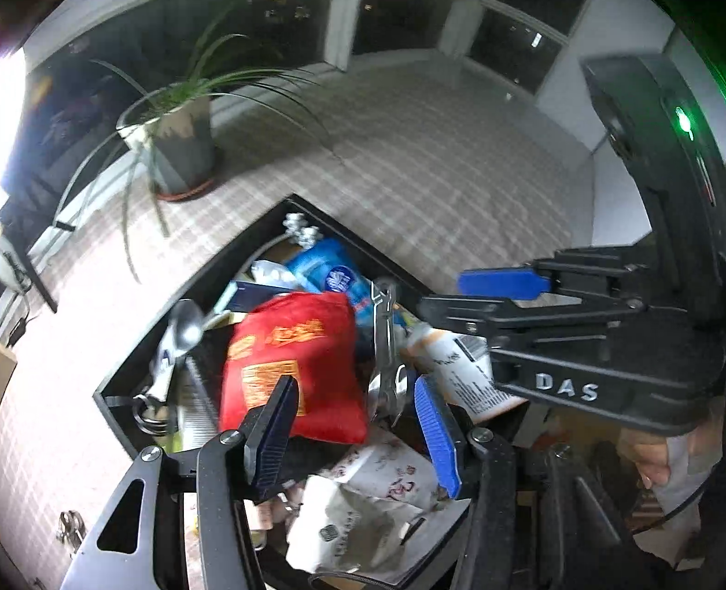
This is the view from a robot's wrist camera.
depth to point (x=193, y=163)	318 millimeters
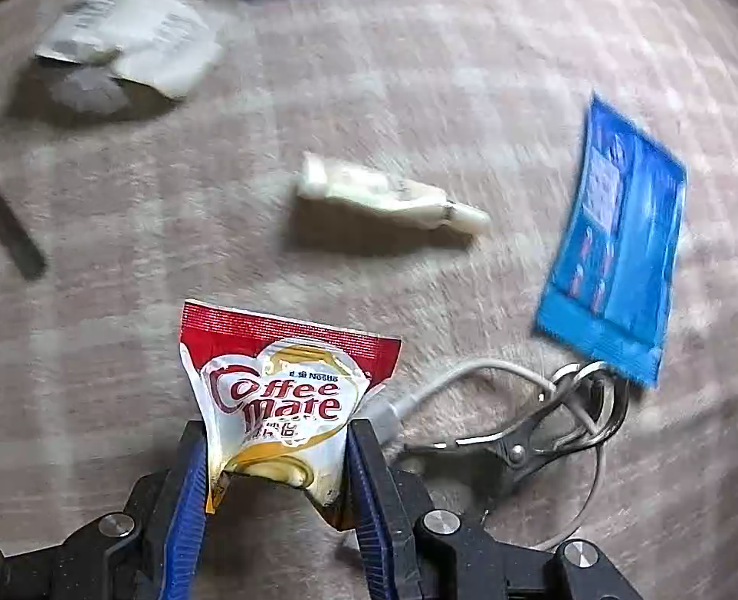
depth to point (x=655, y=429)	195 millimeters
